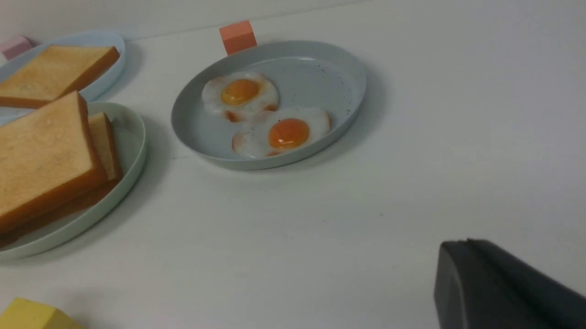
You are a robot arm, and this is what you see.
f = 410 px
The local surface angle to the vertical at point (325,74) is 88°.
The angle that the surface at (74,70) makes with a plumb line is 89°.
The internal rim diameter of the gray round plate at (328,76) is 18 cm.
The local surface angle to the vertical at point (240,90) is 84°.
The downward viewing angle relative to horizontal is 43°.
